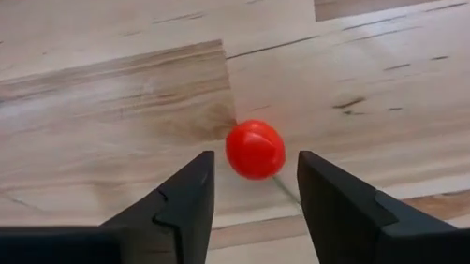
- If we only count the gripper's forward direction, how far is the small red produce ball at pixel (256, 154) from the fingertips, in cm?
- about 1.6 cm
